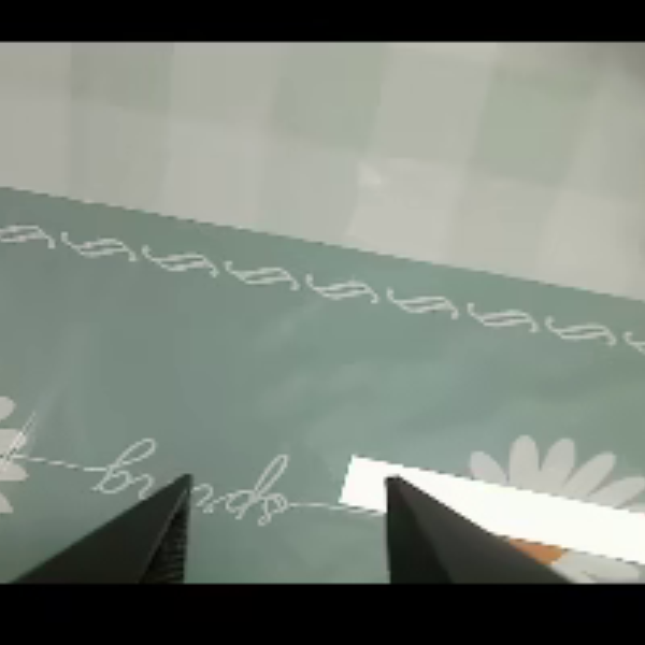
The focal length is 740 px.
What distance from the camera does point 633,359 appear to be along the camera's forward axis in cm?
34.0

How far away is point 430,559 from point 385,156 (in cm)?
19.0

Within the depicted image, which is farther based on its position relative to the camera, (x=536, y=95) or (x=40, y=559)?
(x=40, y=559)

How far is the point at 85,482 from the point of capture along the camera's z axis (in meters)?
0.37

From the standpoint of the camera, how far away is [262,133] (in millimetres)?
301

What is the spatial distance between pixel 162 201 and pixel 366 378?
0.12 m

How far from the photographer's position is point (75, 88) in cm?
29.2

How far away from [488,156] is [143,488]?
228 mm

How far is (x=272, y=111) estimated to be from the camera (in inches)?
11.69

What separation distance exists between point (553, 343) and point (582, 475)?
70 mm

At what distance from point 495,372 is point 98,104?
0.675ft

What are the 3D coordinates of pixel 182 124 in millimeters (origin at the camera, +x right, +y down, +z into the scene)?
(-56, -80, 299)

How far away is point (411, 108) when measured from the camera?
29.7 cm

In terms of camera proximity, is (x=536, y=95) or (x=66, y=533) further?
(x=66, y=533)

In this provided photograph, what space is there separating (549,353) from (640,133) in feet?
0.32

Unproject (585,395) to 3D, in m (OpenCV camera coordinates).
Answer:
(0.120, 0.033, 0.344)

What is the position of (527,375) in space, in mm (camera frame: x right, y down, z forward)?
(93, 24, 341)

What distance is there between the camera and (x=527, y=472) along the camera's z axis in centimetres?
35.7

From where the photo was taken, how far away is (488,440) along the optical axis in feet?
1.16

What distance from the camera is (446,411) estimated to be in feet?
1.14
